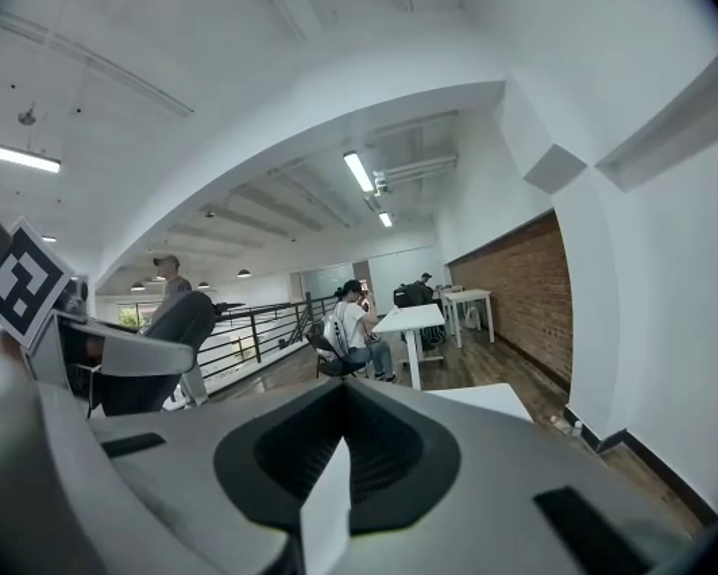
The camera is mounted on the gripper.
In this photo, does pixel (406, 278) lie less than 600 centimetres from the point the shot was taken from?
yes
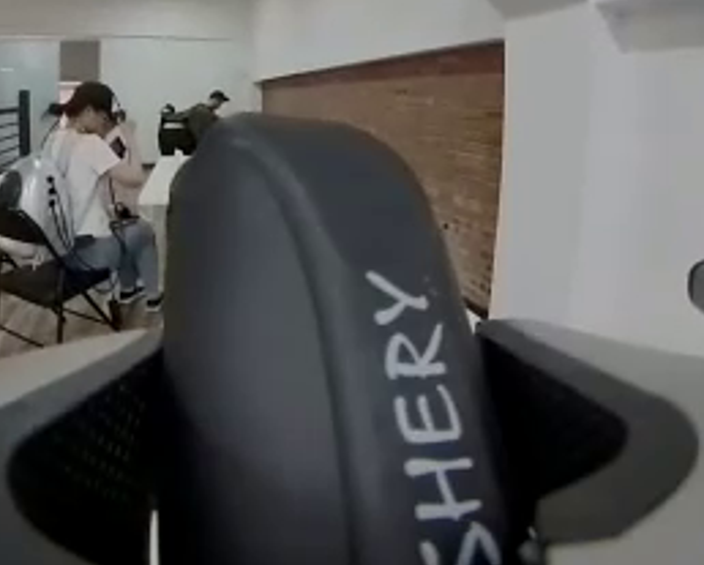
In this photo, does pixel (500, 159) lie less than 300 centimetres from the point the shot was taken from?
yes
